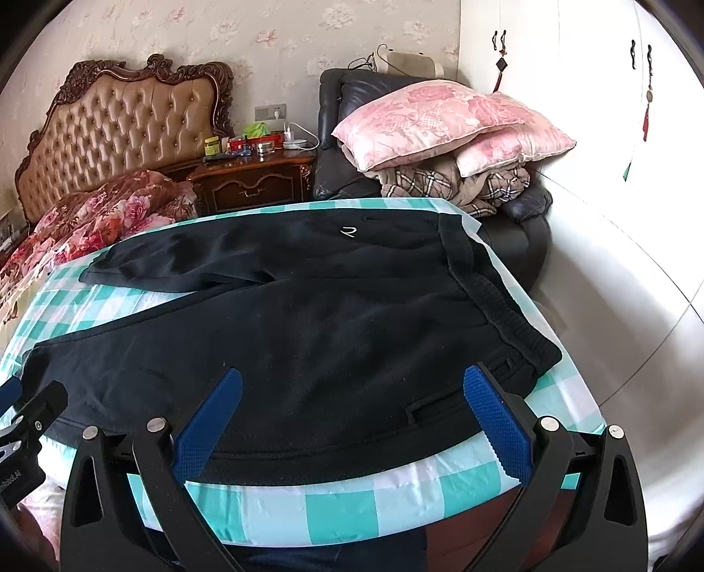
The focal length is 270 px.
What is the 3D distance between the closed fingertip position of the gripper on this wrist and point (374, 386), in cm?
12.7

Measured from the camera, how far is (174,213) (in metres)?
0.952

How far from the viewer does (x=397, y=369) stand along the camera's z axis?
255 millimetres

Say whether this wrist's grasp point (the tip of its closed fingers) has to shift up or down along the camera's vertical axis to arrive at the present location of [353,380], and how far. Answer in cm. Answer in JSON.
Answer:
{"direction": "down", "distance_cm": 4.8}

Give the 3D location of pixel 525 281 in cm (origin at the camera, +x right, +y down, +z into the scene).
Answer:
(68.6, -4.3, 92.7)

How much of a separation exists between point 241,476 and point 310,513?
67mm

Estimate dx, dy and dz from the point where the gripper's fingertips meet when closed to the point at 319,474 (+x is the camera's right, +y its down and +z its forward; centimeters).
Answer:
(-3.0, 11.4, 5.8)

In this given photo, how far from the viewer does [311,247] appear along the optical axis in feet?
1.325

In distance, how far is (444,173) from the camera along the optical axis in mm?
787

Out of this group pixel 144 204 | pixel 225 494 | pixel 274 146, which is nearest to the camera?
pixel 225 494

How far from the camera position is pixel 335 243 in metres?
0.411

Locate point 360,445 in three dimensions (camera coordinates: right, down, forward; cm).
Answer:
(0.6, 12.9, 20.3)

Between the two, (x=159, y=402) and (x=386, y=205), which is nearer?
(x=159, y=402)

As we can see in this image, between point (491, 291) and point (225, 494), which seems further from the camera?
point (491, 291)

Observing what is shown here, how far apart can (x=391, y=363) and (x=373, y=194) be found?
61.4 centimetres

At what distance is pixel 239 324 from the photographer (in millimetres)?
305

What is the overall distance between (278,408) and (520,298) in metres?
0.353

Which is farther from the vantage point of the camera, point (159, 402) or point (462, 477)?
point (159, 402)

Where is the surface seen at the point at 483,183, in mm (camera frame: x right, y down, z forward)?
(431, -360, 777)

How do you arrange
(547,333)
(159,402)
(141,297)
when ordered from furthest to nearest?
1. (141,297)
2. (547,333)
3. (159,402)

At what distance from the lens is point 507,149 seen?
27.50 inches

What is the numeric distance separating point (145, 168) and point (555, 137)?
202.2cm

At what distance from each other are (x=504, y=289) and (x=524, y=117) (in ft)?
2.669

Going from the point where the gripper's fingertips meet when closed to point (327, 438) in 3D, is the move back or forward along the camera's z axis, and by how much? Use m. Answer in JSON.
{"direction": "forward", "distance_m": 0.079}

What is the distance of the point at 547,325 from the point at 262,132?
4.715ft

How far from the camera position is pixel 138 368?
251 millimetres

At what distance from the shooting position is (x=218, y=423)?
0.085 meters
